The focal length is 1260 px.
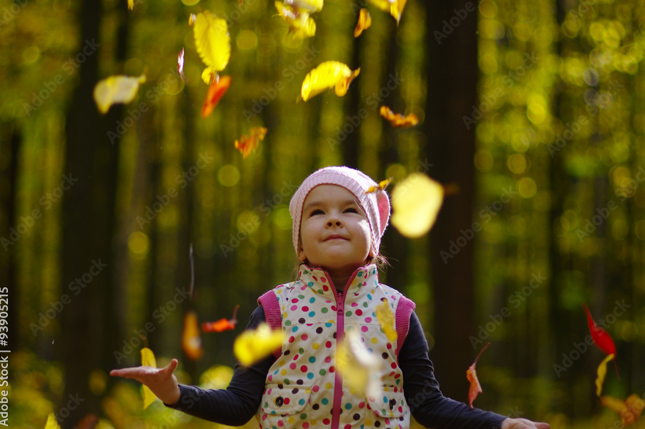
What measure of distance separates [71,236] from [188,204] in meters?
12.0

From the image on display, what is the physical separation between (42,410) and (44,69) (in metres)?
6.60

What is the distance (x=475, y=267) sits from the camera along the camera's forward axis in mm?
9549

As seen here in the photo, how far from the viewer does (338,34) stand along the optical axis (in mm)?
20333

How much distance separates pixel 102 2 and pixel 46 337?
2217cm

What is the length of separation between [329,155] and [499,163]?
394cm

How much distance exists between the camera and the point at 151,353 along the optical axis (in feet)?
22.1

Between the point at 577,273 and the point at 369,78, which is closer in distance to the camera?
the point at 369,78

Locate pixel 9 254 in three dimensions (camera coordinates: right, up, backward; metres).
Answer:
(-5.37, -0.69, -21.61)

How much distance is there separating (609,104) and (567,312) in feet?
16.0

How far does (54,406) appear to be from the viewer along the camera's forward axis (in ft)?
48.9

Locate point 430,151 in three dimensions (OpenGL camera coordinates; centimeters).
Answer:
(81, 47, -949)

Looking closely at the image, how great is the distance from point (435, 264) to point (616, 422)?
35.4ft

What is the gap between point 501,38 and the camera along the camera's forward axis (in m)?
20.6

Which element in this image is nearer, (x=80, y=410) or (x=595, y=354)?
(x=80, y=410)

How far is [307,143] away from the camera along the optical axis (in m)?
24.0

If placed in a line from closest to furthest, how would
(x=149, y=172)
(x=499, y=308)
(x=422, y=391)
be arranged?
1. (x=422, y=391)
2. (x=149, y=172)
3. (x=499, y=308)

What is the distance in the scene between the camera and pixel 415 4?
16366 millimetres

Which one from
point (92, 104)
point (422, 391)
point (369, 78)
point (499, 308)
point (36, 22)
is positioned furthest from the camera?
point (499, 308)

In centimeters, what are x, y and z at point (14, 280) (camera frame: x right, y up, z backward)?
(-543, -116, -2217)

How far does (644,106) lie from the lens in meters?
23.5

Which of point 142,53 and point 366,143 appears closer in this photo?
point 142,53

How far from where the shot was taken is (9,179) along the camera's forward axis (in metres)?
20.7
